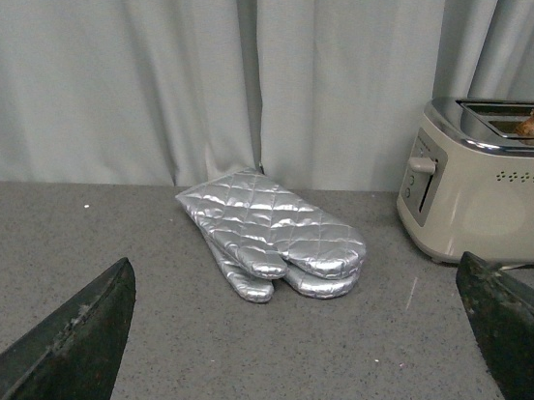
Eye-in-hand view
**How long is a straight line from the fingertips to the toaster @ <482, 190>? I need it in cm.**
42.5 cm

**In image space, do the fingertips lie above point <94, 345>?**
yes

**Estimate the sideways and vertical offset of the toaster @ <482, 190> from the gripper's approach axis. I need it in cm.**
25.3 cm right, 14.9 cm down

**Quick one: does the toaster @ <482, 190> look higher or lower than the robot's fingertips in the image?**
higher

